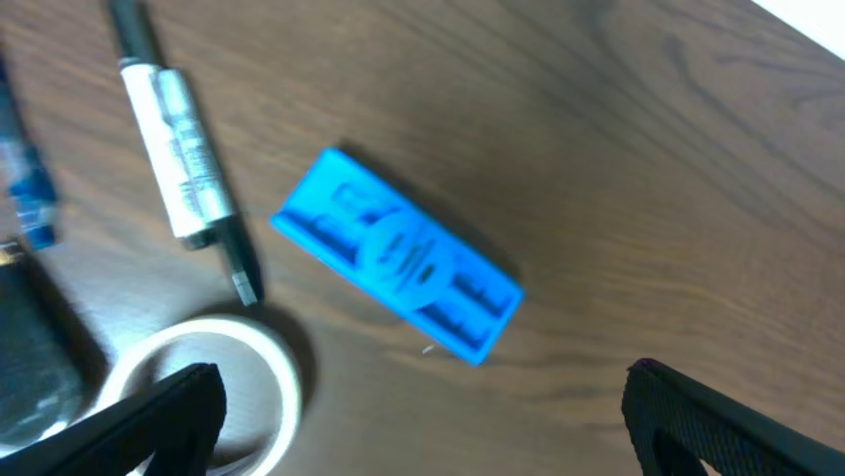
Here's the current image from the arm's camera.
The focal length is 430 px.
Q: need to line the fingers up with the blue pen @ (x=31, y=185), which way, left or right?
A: That's left.
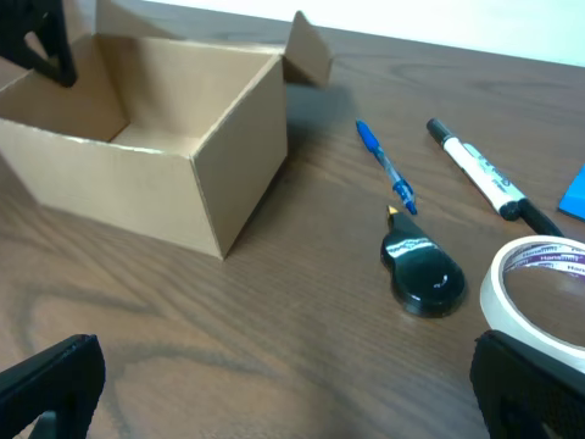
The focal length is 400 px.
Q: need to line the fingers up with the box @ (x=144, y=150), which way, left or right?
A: That's left.
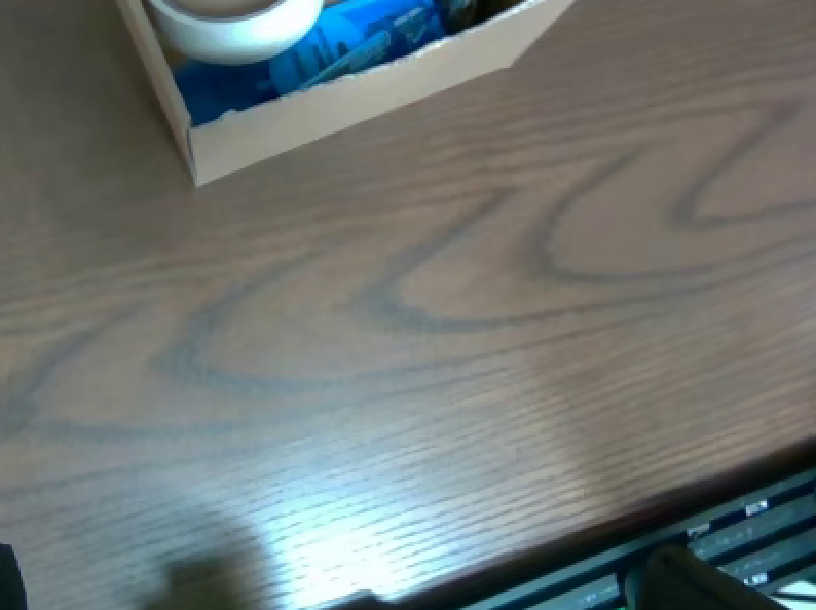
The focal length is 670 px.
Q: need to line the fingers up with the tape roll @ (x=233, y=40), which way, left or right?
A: That's left.
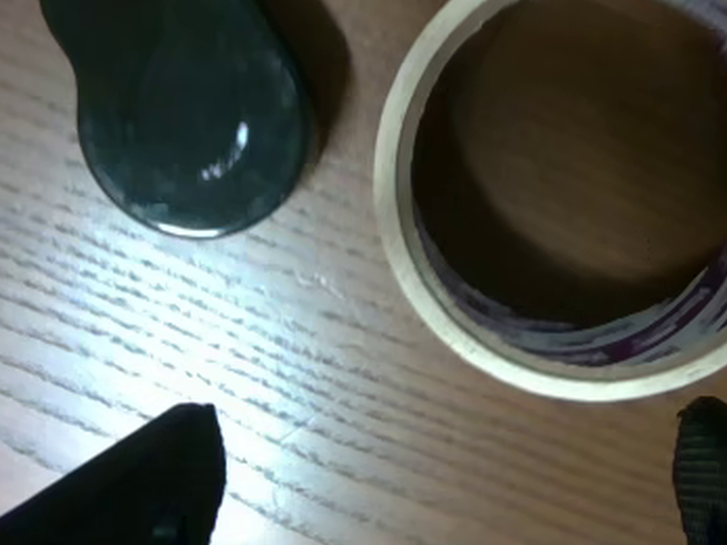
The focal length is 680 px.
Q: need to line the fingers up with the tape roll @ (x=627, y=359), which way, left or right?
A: That's right.
